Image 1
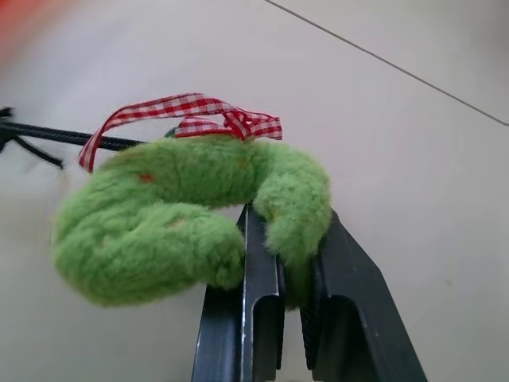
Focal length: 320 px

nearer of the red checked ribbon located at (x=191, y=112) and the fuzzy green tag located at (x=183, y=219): the fuzzy green tag
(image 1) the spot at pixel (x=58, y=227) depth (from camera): 62 mm
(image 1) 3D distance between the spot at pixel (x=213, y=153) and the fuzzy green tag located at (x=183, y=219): 24 mm
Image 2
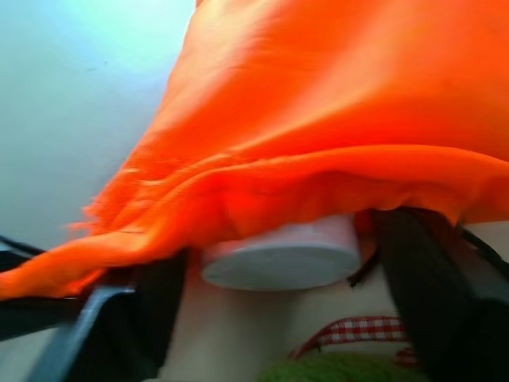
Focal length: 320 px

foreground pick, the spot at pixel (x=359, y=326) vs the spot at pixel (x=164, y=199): the spot at pixel (x=164, y=199)
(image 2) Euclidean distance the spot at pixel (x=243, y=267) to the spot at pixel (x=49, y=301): 44 mm
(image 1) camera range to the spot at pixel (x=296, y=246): 63 mm
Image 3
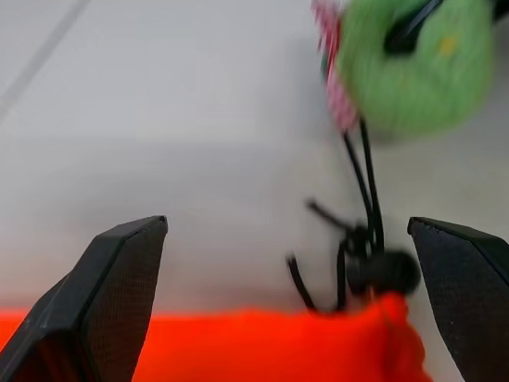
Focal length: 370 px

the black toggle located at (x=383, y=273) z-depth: 107 mm
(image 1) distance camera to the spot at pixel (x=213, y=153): 81 mm
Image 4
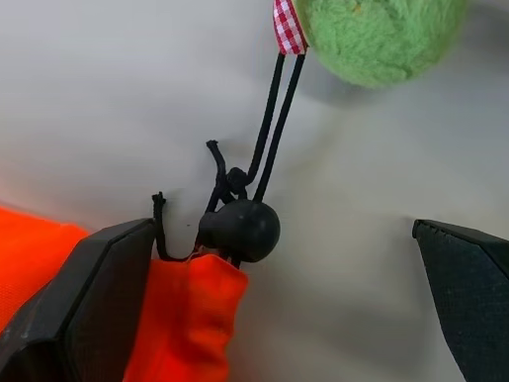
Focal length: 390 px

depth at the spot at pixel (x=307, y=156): 120 mm
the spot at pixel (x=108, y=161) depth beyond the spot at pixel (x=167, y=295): 28 mm
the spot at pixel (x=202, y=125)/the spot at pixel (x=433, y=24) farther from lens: the spot at pixel (x=202, y=125)
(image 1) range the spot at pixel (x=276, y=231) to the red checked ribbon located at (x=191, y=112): 43 mm
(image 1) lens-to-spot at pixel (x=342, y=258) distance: 64 mm
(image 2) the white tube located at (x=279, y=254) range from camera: 78 mm
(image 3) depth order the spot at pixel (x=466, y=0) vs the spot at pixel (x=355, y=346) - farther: the spot at pixel (x=466, y=0)
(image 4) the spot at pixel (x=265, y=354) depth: 101 mm
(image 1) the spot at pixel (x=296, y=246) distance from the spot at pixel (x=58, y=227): 48 mm
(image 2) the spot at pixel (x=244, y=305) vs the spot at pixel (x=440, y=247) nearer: the spot at pixel (x=440, y=247)
